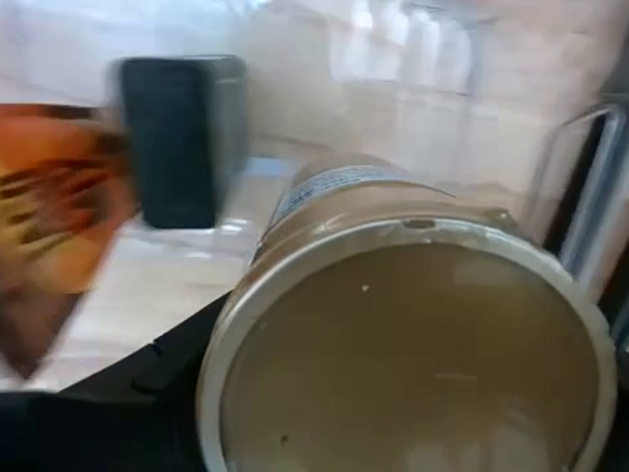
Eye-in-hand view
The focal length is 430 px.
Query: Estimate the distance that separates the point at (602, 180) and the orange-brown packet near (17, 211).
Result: approx. 28.8 centimeters
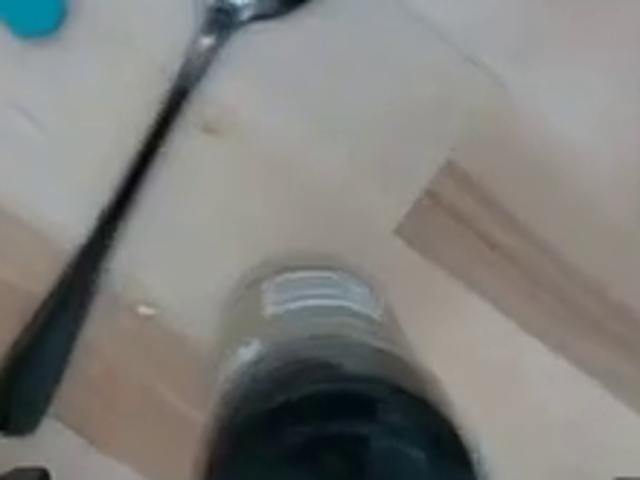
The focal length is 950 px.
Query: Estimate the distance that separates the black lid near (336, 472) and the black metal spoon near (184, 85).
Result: approx. 12.2 centimeters
